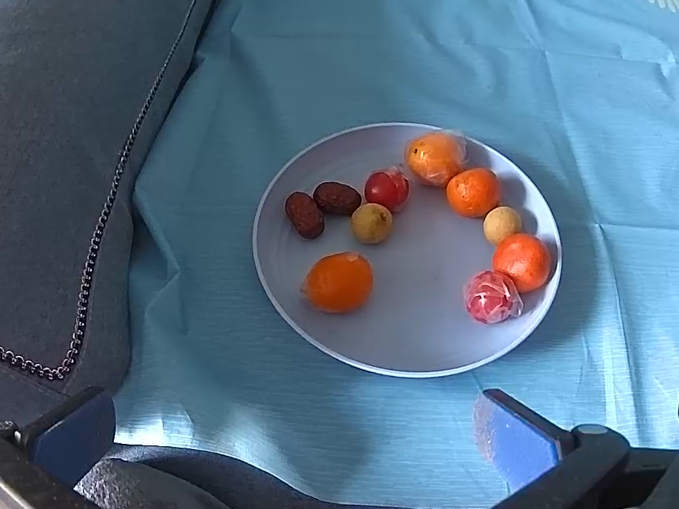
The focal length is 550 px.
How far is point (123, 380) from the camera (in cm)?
30.0
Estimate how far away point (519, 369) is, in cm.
30.4
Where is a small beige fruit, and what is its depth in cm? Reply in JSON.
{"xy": [504, 222], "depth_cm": 33.8}
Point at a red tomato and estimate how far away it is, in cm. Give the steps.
Location: (385, 189)
Opposite edges: (368, 178), (408, 195)
Apparent span = √((408 - 368)² + (195 - 178)²) = 43 px
Real span ≈ 3.0 cm
Depth = focal length × real span / apparent span = 550 × 3.0 / 43 = 38.4 cm
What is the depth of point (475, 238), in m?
0.35
